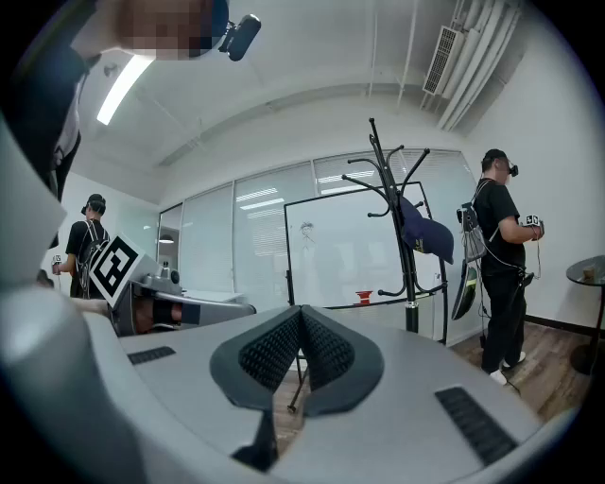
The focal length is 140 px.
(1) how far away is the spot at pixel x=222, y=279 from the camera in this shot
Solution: 163 centimeters
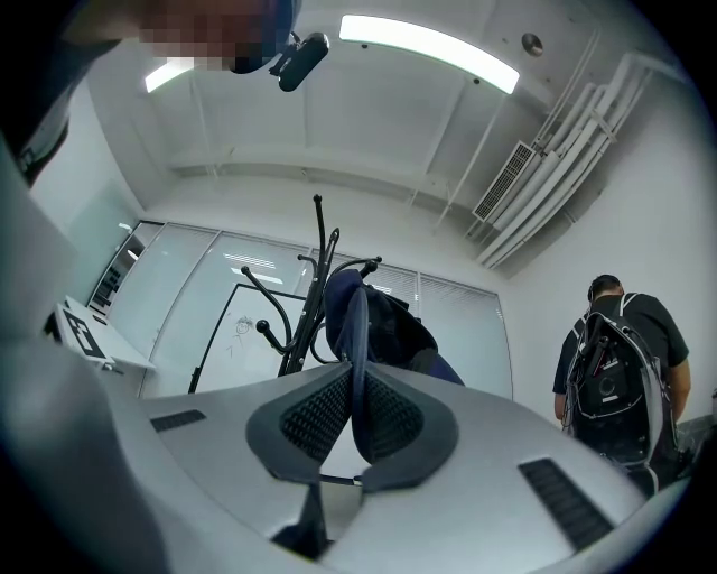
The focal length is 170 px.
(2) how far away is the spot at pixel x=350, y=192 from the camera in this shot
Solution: 220 centimeters
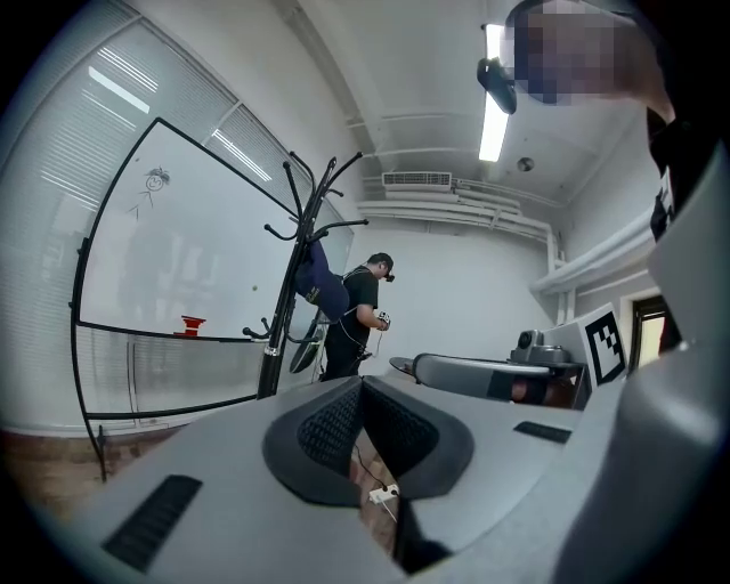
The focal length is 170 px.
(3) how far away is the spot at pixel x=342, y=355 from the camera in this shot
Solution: 131 centimeters
